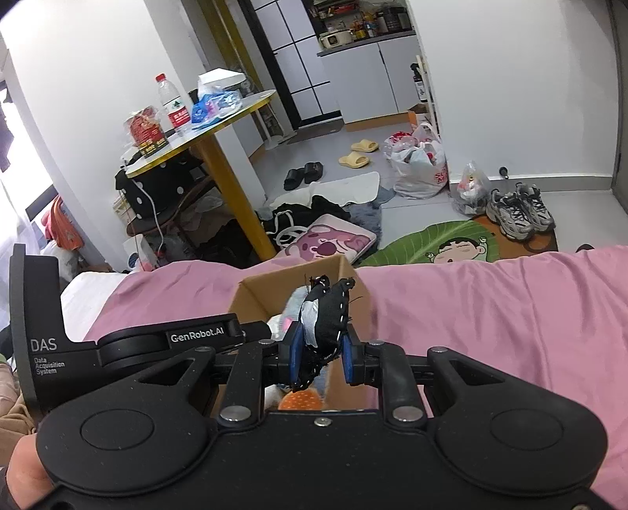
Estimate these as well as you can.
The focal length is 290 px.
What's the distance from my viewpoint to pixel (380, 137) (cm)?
~203.7 centimeters
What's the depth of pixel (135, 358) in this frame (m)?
~0.113 meters
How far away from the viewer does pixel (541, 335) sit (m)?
~0.252 meters
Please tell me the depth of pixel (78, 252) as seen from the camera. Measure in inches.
~67.6 inches
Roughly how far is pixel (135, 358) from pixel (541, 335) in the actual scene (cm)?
~36.5 centimeters
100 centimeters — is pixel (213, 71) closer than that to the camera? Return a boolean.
true
